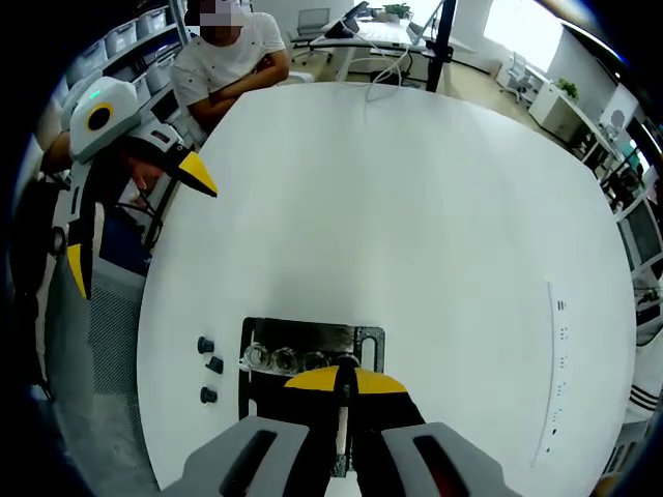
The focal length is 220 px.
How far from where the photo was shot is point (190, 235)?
24.0 cm

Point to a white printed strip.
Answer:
[556, 374]

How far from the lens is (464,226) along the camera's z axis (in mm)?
240

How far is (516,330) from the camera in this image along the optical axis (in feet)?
0.628

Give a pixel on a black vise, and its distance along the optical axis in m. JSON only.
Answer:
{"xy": [261, 333], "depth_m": 0.148}

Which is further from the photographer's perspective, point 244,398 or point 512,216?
point 512,216

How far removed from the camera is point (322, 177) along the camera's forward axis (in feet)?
0.872

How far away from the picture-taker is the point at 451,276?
21.8cm

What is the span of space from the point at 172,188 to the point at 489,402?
182.1 centimetres

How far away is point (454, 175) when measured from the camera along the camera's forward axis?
270 millimetres

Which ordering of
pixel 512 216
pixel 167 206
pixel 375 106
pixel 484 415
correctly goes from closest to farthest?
pixel 484 415, pixel 512 216, pixel 375 106, pixel 167 206

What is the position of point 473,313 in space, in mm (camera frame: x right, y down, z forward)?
(142, 55, 202)

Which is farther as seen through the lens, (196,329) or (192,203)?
(192,203)

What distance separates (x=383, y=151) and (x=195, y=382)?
384 mm

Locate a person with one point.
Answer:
[230,64]

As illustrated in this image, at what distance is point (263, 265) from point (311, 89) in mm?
405

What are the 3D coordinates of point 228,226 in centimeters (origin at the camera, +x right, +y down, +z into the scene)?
(-14.1, -4.4, 24.3)

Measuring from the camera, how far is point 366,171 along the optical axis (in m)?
0.269

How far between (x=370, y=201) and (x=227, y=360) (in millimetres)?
240

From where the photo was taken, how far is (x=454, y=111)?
13.52 inches
